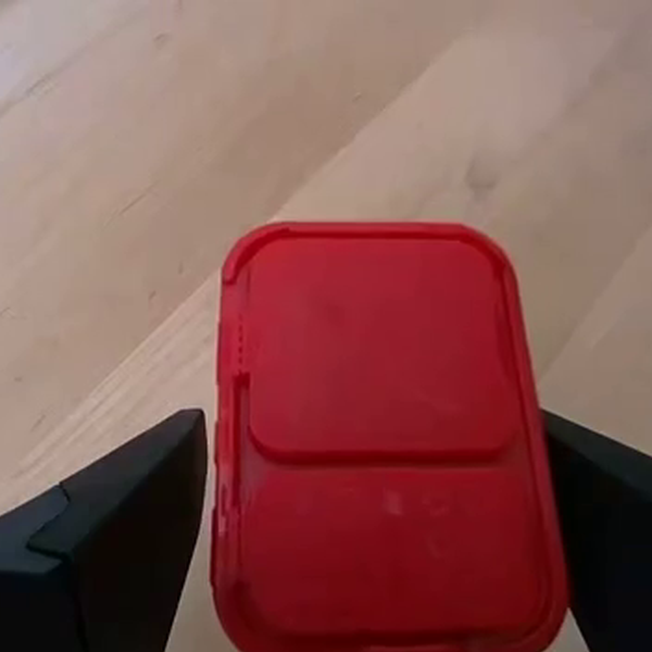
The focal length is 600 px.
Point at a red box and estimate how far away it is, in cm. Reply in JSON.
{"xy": [389, 562], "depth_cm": 7.5}
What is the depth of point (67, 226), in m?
0.184
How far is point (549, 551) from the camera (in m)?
0.078
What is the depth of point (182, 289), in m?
0.178
